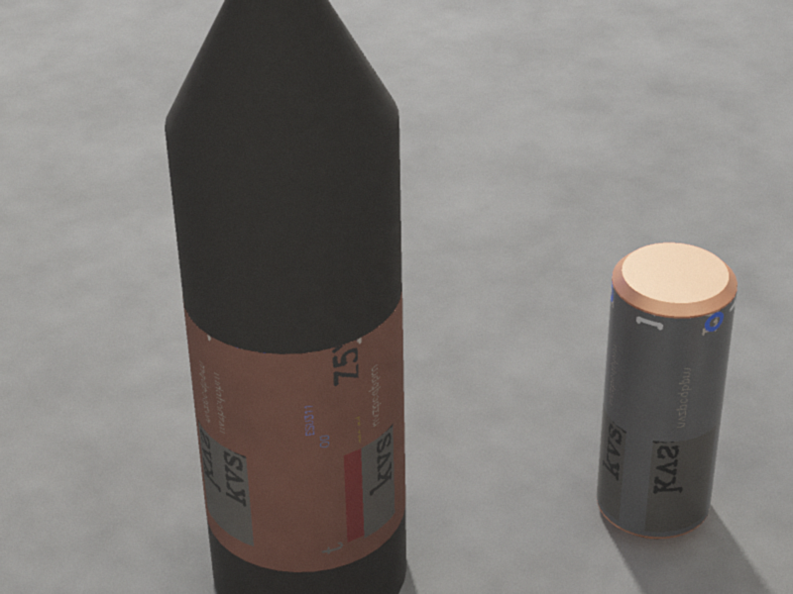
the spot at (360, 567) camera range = 28.3 inches
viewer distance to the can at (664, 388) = 28.5 inches
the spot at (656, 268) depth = 28.5 inches
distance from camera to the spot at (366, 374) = 26.2 inches
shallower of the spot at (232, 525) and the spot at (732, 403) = The spot at (232, 525)
